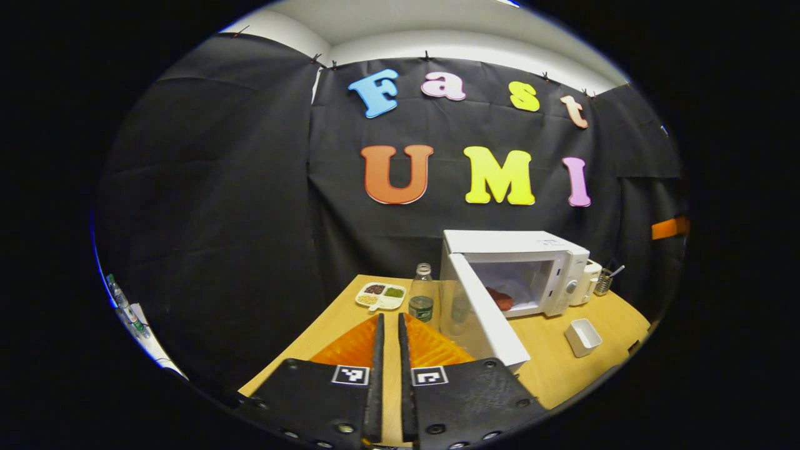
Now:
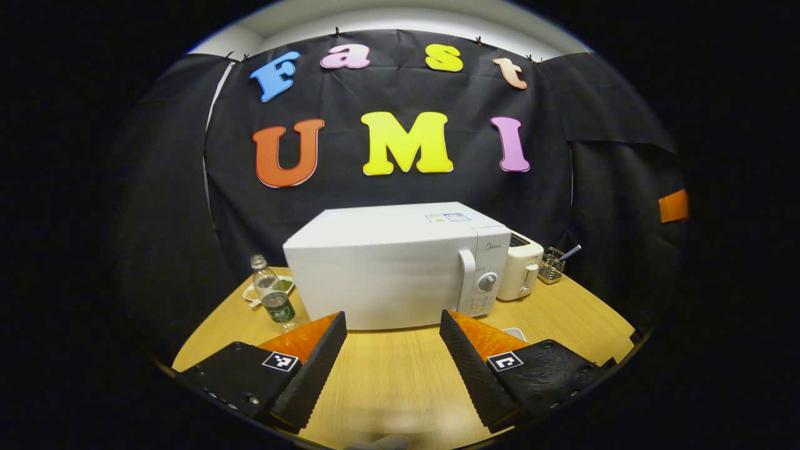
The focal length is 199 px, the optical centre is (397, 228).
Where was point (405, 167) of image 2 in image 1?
[499, 199]
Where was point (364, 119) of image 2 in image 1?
[466, 151]
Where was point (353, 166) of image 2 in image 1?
[455, 192]
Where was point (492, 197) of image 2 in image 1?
[561, 227]
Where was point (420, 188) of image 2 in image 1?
[509, 217]
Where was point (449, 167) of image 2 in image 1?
[531, 201]
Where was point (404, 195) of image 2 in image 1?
[495, 222]
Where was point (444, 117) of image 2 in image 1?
[528, 156]
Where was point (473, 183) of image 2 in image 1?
[548, 215]
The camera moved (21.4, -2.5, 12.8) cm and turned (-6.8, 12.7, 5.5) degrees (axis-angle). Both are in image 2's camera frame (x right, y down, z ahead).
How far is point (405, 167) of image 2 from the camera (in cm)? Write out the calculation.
In image 1: (499, 199)
Lens distortion: too large to triangulate
Estimated depth ≈ 70.3 cm
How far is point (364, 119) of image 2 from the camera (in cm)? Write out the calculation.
In image 1: (466, 151)
Lens distortion: too large to triangulate
Estimated depth ≈ 63.9 cm
